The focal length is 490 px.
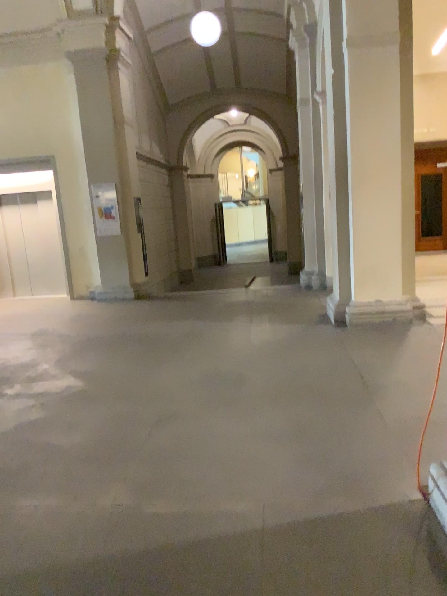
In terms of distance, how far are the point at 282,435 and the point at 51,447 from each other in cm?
153

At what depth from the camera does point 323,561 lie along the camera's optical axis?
2057 mm

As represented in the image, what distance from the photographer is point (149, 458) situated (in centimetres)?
303

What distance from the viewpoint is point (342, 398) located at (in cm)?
373

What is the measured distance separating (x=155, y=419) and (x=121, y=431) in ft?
0.91

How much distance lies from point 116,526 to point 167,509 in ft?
0.85

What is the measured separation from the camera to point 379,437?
3.07 m

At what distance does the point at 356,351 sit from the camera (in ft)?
15.8

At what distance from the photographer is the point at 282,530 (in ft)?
7.44

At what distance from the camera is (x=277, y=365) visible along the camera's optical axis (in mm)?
4625

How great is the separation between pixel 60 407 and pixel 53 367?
3.62ft

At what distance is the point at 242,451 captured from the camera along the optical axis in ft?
9.95

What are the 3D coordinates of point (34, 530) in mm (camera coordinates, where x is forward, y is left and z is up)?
(2410, 914, -1167)

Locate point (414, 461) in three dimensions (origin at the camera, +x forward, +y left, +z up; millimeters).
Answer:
(2521, -979, -865)

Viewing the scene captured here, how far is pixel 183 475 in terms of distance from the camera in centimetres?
281

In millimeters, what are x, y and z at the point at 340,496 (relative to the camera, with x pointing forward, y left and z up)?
(2504, -595, -1036)

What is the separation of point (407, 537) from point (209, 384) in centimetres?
233
